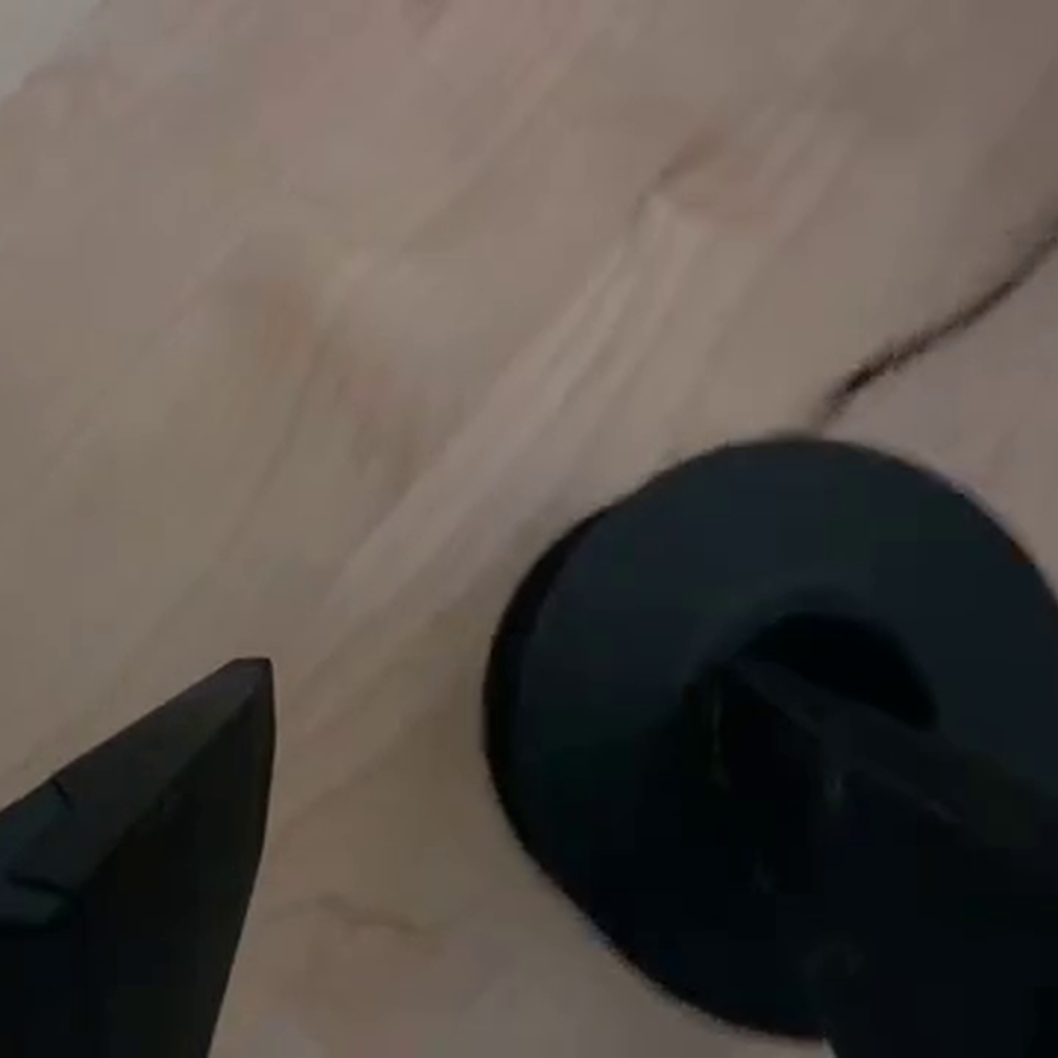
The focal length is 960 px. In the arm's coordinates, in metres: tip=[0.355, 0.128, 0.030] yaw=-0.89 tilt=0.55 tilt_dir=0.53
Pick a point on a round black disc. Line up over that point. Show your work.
Round black disc: at (786, 636)
Going straight down, the gripper lands at: (494, 702)
Error right in the picture ≈ 0.031 m
Error up in the picture ≈ 0.007 m
Picture right, in the arm's axes = (cos(yaw), sin(yaw)) = (cos(-0.89), sin(-0.89)) = (0.629, -0.777)
Picture up, in the arm's axes = (-sin(yaw), cos(yaw)) = (0.777, 0.629)
Move = error right · picture right + error up · picture up = 0.031 · (0.629, -0.777) + 0.007 · (0.777, 0.629) = (0.025, -0.020) m
Goal = tip + move = (0.355, 0.128) + (0.025, -0.020) = (0.380, 0.108) m
Distance to move = √(0.025² + (-0.020)²) = 0.032 m
Already lined up (within 0.02 m)? 0.032 ≥ 0.02, so no
